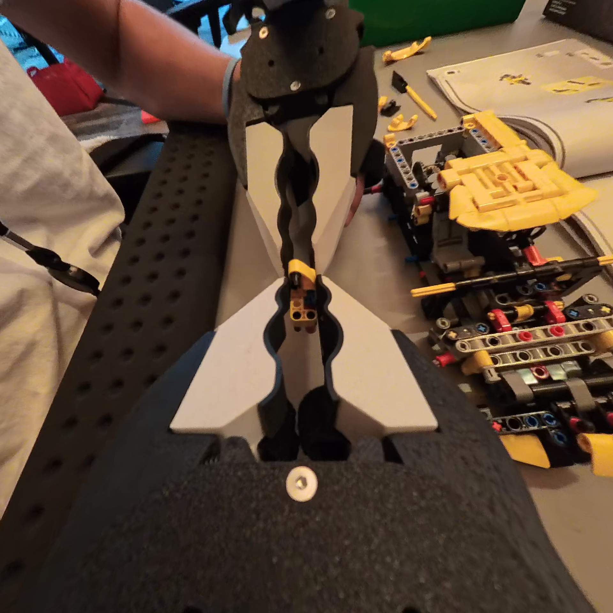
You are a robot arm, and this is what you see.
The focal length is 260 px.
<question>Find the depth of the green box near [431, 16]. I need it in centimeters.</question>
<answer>The depth is 38.8 centimeters.</answer>
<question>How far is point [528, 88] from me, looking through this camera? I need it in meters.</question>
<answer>I'd estimate 0.296 meters.</answer>
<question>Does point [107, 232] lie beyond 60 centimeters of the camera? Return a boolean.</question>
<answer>false</answer>
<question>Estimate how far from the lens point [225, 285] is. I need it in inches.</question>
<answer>Depth: 8.7 inches.</answer>
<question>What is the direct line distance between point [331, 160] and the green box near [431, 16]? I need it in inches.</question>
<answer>I get 18.1 inches.</answer>
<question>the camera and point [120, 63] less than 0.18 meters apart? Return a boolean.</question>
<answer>false</answer>
